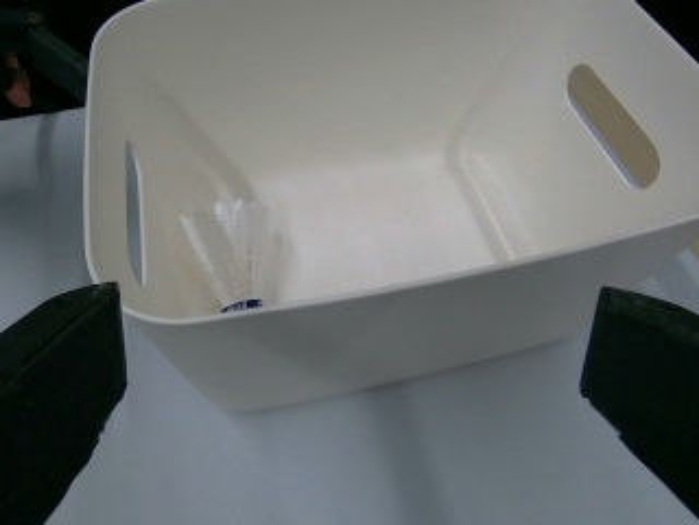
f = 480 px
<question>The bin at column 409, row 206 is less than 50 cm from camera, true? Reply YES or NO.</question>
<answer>YES</answer>
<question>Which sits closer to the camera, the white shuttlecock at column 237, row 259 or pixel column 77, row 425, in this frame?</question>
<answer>pixel column 77, row 425</answer>
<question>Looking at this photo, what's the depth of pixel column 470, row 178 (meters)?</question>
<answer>approx. 0.37 m</answer>
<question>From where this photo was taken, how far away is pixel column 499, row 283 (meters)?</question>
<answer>approx. 0.17 m</answer>
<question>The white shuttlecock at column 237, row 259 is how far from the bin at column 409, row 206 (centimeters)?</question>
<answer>approx. 13 cm</answer>
